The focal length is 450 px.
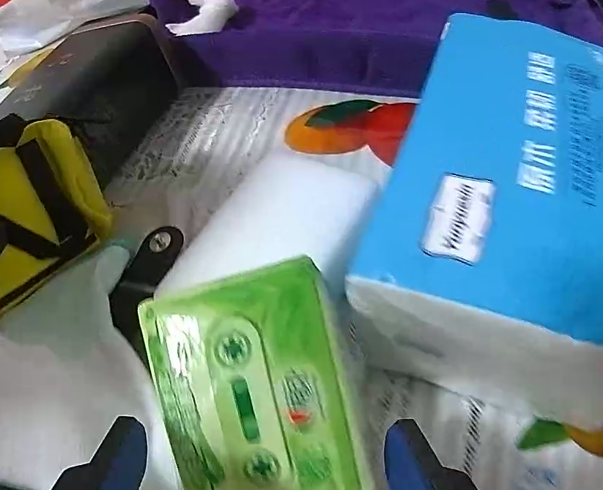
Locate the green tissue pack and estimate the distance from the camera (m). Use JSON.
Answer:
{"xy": [264, 391], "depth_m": 0.102}

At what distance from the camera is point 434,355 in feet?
0.410

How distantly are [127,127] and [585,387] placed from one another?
0.251 meters

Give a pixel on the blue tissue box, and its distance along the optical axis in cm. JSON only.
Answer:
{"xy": [528, 201], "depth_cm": 11.0}

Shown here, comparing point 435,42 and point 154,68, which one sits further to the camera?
point 154,68

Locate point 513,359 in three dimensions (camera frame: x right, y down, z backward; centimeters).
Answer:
(5.7, 2.8, -10.7)

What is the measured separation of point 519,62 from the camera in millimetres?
148

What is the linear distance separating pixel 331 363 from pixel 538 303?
52mm

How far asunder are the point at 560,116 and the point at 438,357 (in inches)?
3.49

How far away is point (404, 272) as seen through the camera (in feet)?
0.354

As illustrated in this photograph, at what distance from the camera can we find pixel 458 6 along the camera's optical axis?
0.970ft

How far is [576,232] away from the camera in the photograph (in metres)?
0.103

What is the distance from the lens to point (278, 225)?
0.158m

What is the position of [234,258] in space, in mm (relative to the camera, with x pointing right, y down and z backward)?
(-23, 4, -153)

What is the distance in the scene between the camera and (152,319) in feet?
0.363

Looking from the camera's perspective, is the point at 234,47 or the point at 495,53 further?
the point at 234,47

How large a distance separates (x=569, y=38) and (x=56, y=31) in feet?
1.617

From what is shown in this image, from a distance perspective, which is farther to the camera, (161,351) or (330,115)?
(330,115)

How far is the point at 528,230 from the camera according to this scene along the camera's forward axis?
0.346 feet
